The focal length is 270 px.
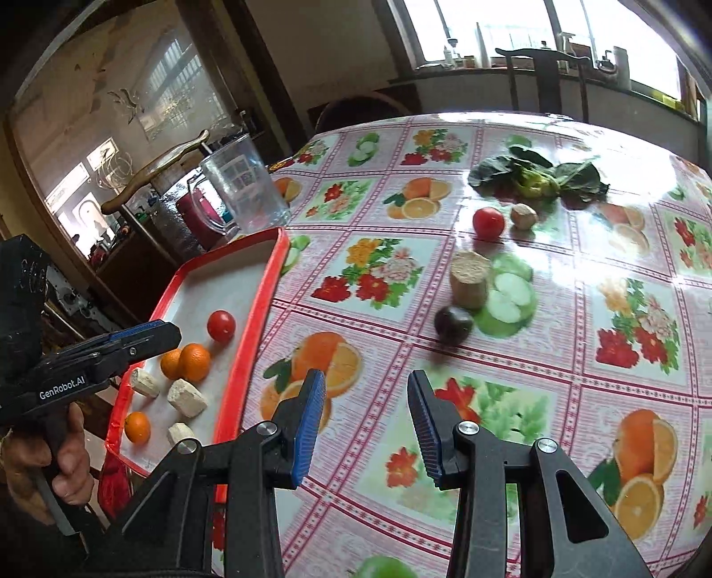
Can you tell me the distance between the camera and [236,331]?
0.26 meters

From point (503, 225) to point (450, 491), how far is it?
8.44 inches

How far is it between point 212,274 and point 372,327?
276 millimetres

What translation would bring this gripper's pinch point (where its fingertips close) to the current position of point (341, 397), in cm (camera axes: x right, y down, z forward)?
(-1.6, 2.7, 5.3)

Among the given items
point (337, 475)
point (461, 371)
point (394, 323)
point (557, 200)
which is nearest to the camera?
point (337, 475)

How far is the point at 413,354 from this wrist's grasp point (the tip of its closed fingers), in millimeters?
67

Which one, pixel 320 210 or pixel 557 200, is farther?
pixel 320 210

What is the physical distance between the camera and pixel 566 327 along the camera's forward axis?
157 millimetres

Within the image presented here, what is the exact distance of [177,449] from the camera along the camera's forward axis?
0.199 ft

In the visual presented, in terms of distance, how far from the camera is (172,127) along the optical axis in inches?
39.02

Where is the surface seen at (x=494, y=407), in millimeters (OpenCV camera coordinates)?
(80, 61, 145)

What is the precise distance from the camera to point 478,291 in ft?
0.59

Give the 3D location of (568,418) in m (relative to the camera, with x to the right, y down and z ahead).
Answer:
(0.125, 0.068, 0.121)

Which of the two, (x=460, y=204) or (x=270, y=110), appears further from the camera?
(x=270, y=110)

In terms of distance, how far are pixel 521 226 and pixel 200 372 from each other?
1.096 feet

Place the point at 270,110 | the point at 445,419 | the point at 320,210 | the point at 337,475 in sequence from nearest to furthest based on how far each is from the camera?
1. the point at 445,419
2. the point at 337,475
3. the point at 320,210
4. the point at 270,110

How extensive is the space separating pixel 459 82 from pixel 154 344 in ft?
5.28

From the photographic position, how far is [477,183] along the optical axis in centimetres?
28.7

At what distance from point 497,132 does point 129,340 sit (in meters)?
0.49

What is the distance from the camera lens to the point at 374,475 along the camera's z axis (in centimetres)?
14.1

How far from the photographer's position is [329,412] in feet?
0.58

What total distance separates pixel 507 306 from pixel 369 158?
330 mm

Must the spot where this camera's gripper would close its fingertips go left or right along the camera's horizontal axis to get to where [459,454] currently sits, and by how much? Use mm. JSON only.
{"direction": "right", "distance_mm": 28}

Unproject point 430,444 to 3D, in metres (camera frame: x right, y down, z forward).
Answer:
(0.021, 0.044, 0.077)

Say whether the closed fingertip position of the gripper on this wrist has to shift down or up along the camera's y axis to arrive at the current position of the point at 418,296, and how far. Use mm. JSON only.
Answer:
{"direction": "up", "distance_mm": 44}

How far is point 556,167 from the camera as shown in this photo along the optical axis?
24.6 cm

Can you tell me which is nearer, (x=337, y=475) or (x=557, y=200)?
(x=337, y=475)
